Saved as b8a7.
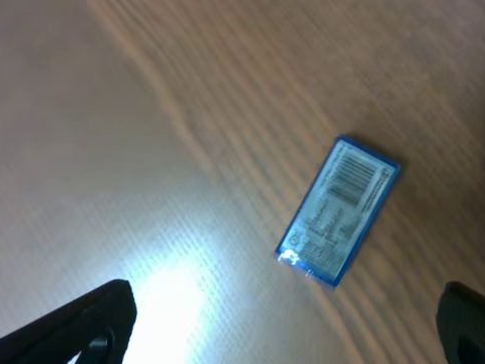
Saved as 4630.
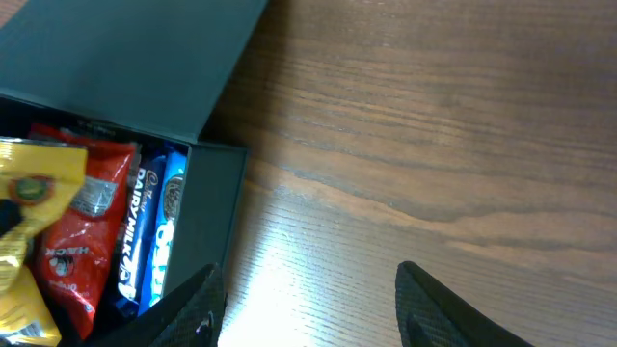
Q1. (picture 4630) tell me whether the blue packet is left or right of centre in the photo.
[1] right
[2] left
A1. [2]

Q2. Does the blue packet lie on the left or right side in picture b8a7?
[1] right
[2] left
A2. [1]

